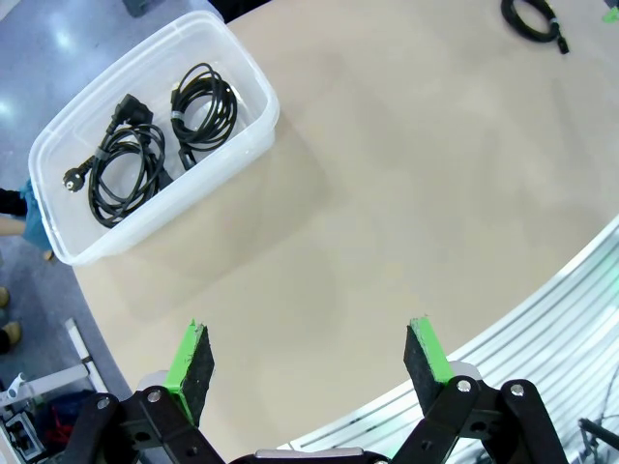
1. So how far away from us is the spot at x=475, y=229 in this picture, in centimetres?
43 centimetres
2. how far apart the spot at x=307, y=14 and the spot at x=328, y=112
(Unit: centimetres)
18 centimetres
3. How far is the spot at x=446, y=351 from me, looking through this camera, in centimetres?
42 centimetres
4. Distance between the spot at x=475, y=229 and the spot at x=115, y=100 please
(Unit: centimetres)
53 centimetres
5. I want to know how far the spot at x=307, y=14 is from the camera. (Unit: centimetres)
48 centimetres
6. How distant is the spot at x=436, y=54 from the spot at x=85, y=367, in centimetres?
176 centimetres
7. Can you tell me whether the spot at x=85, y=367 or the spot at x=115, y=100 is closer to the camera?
the spot at x=115, y=100
